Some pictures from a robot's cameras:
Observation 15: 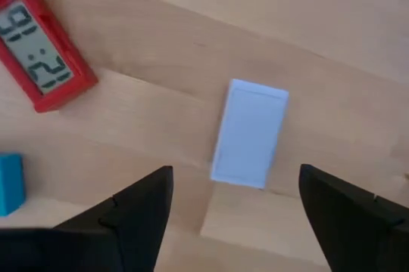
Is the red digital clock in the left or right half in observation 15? left
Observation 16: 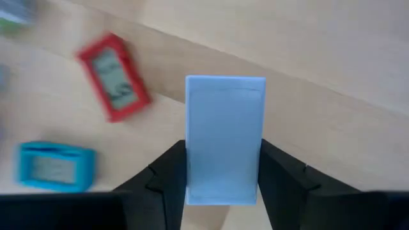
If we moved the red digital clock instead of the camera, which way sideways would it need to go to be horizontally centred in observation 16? right
